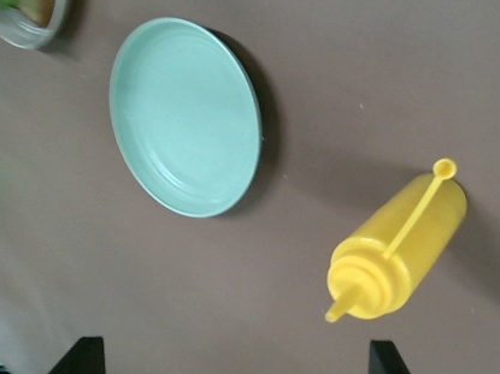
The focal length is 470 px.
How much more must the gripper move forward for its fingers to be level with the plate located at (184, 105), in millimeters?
331
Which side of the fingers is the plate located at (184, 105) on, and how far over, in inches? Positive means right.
-3.0
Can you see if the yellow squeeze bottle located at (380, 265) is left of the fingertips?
No
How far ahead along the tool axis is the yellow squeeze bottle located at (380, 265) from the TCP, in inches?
3.2
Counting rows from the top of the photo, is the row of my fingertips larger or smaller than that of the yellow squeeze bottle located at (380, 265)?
Larger
